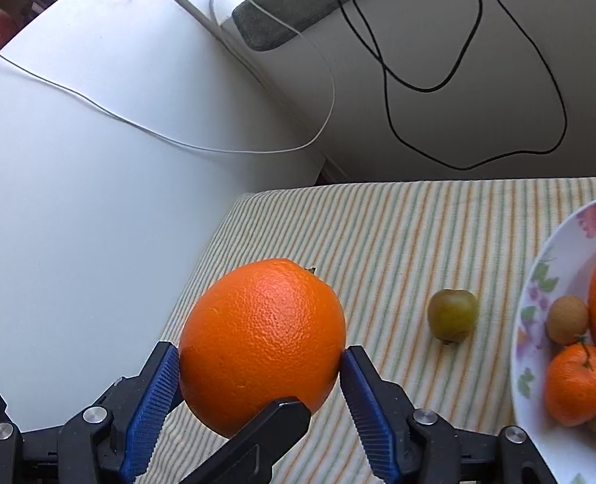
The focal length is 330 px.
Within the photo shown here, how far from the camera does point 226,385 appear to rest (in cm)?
9.5

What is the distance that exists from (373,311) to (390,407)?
15.8 centimetres

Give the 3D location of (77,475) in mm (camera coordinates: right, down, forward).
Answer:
(-43, 47, 43)

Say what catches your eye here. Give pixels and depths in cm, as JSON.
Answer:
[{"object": "plate", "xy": [539, 271], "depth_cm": 14.5}, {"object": "small fruit", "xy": [452, 315], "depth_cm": 17.3}]

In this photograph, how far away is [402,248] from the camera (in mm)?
248

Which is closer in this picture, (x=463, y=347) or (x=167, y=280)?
(x=463, y=347)

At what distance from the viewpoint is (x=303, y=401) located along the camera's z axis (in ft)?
0.329

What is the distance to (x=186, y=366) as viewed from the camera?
0.102m

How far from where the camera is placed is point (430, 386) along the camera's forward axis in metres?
0.178

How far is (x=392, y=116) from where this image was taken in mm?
447

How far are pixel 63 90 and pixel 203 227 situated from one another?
0.860 ft

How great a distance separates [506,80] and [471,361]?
0.336 meters

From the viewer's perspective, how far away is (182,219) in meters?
0.411

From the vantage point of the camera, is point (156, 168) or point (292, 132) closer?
point (156, 168)

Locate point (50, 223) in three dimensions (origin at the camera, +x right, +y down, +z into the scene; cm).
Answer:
(-26.6, -2.6, 28.7)

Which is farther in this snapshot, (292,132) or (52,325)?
(292,132)

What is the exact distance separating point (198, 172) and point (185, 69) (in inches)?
6.15

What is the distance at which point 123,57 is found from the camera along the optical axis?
0.336m
